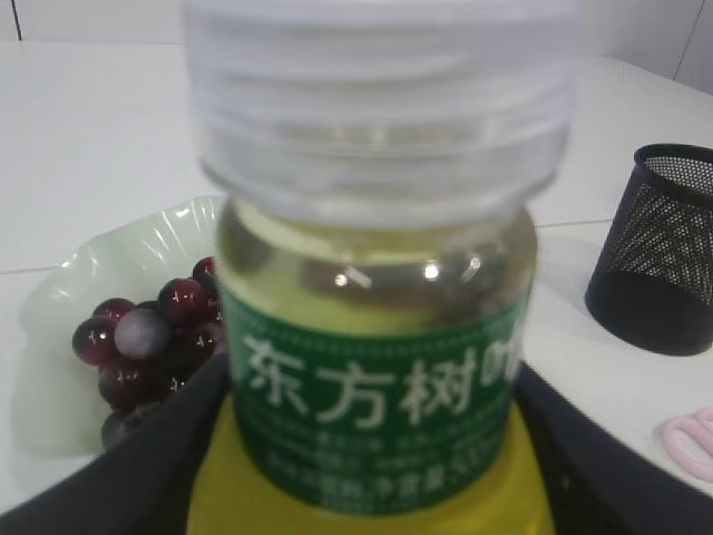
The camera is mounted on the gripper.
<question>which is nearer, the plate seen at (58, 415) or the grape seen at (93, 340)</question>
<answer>grape</answer>
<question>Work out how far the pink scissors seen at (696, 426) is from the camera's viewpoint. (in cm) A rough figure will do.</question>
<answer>28</answer>
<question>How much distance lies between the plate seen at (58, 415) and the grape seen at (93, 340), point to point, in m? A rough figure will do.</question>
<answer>0.08</answer>
